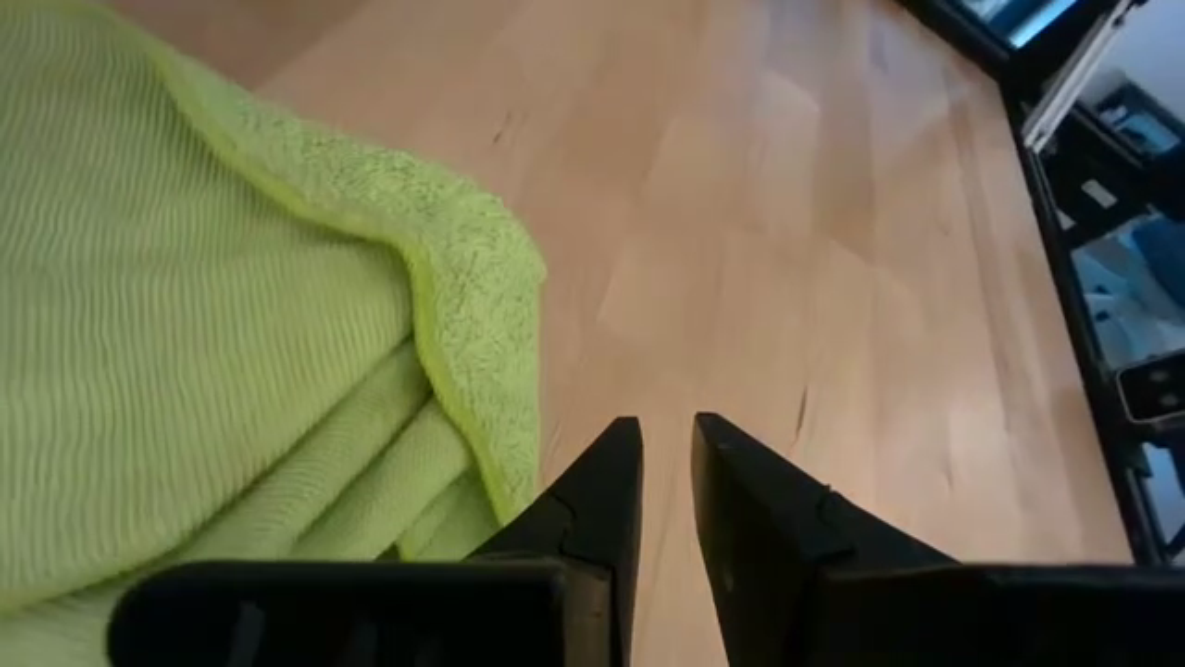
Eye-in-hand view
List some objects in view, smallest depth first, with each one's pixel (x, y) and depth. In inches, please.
green cloth: [234, 325], 5.2 in
black metal frame: [1021, 75], 25.0 in

